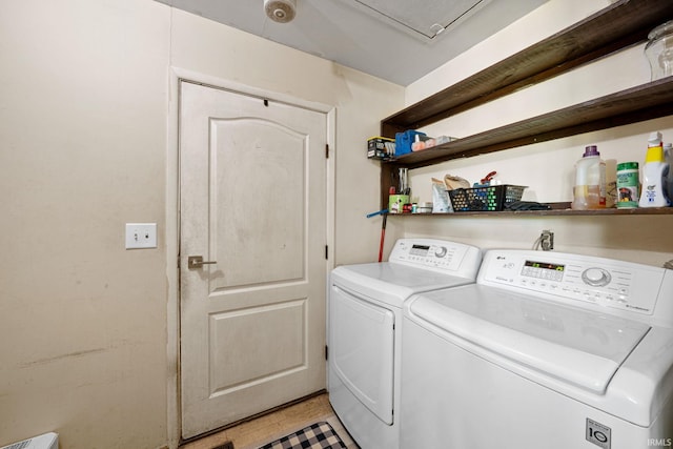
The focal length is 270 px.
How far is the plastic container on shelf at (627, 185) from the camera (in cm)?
101.1
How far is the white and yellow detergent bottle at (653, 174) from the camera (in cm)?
94.2
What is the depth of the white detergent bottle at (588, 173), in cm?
114.6
